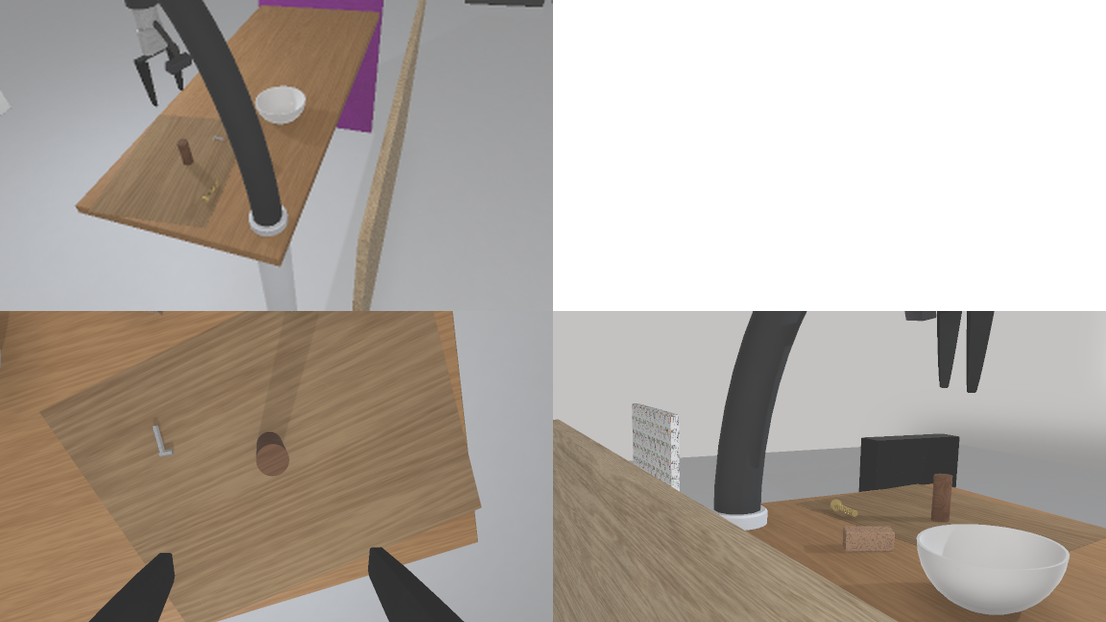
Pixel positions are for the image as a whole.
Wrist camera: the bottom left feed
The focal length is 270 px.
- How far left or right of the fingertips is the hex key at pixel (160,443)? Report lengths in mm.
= left 117
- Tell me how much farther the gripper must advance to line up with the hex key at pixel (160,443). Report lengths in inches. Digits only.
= 8
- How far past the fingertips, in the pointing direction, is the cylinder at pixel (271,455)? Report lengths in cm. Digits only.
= 13
